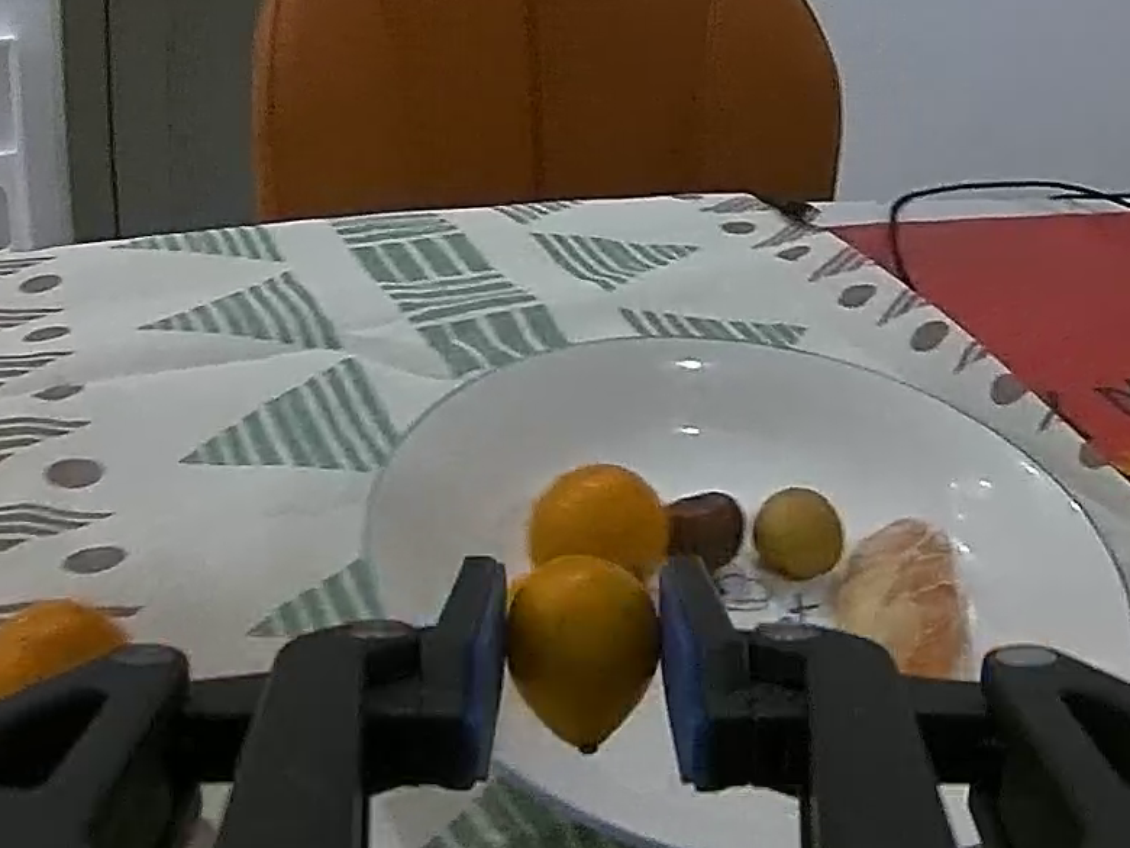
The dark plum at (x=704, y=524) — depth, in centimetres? about 30 centimetres
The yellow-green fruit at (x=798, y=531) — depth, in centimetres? about 30 centimetres
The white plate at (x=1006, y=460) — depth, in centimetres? about 32 centimetres
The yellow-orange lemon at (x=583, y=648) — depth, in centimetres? about 13 centimetres
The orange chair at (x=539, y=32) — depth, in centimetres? about 79 centimetres
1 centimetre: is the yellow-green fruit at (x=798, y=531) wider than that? yes
